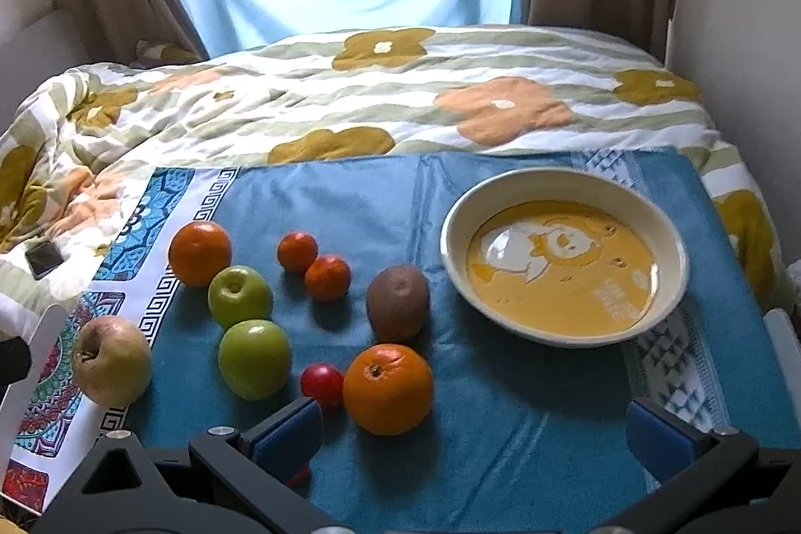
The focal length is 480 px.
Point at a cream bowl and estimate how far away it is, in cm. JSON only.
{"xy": [508, 190], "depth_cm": 43.8}
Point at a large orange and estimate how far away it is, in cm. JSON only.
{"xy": [388, 385], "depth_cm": 27.9}
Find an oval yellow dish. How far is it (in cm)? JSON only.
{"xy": [561, 255], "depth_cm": 40.5}
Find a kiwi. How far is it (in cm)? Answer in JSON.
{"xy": [398, 293], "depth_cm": 33.9}
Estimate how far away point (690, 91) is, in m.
1.015
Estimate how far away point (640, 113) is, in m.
0.937
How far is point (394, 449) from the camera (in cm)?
29.5
